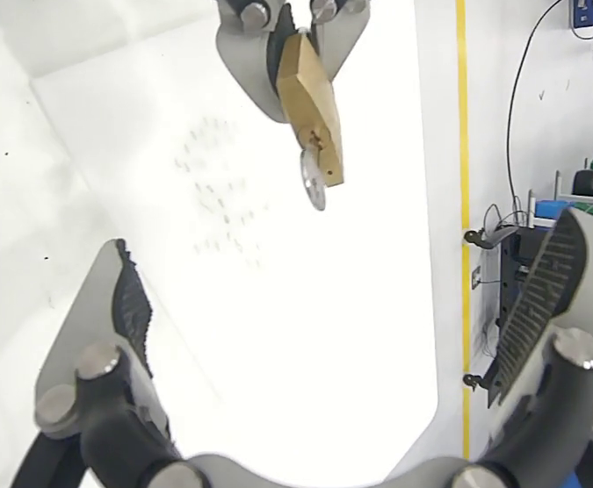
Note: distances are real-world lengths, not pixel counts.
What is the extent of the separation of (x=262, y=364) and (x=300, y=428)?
0.110m

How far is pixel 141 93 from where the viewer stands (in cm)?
27.7

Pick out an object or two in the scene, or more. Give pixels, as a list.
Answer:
- key [314, 176]
- lock [311, 110]

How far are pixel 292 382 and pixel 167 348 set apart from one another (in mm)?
155

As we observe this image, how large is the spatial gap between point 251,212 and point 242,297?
0.247 feet

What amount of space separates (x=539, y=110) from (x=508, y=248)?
1.200m

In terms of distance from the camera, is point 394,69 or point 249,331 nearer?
point 249,331

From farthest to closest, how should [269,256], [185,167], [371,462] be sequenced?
1. [371,462]
2. [269,256]
3. [185,167]

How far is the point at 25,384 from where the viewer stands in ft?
0.903

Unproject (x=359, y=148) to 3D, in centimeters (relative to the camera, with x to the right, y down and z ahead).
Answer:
(7.1, -10.2, 43.8)

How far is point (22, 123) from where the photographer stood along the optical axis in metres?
0.239

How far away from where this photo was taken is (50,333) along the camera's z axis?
10.93 inches

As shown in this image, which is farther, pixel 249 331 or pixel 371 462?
pixel 371 462

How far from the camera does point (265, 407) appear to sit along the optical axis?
1.379 feet

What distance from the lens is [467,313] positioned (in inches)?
96.78

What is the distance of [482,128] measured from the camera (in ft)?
7.249

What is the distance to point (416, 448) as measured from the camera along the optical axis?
91.15 inches

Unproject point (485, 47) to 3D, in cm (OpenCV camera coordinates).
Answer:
(101.7, -104.2, 207.7)
